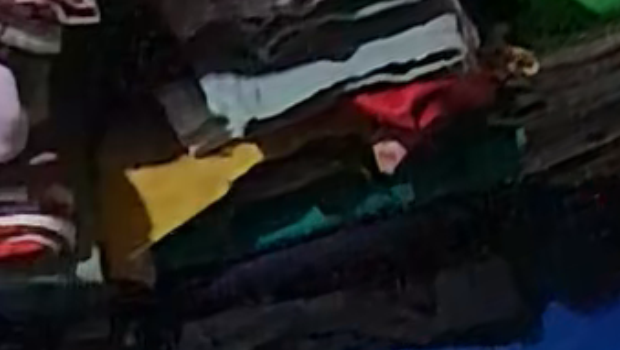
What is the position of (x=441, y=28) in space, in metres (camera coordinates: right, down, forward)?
(0.073, -0.081, 0.622)

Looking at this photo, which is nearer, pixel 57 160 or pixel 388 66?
pixel 57 160

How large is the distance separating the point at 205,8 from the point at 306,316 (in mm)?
188

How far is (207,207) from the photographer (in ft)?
2.039

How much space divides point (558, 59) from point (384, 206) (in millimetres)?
198

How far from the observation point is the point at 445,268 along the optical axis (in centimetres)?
67.5

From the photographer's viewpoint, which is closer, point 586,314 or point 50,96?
point 50,96

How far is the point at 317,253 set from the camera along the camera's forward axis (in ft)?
2.127

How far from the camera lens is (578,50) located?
783mm

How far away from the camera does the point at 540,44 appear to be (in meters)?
0.749

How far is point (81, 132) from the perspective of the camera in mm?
566

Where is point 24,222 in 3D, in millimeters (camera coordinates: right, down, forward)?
(-145, 24, 562)

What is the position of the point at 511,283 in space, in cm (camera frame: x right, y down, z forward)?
(12.1, 6.5, 68.7)

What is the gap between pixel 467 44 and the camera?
61.9cm

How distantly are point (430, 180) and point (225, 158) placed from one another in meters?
0.120

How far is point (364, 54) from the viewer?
2.022ft

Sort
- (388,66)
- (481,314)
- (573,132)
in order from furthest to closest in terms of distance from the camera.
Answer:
(573,132) > (481,314) > (388,66)

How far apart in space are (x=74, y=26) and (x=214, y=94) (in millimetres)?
92

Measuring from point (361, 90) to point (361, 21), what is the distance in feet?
0.128

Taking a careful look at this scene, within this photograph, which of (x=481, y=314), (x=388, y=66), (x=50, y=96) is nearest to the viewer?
(x=50, y=96)

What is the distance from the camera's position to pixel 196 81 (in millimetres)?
607

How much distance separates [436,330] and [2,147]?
0.288 m

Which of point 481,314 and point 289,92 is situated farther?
point 481,314
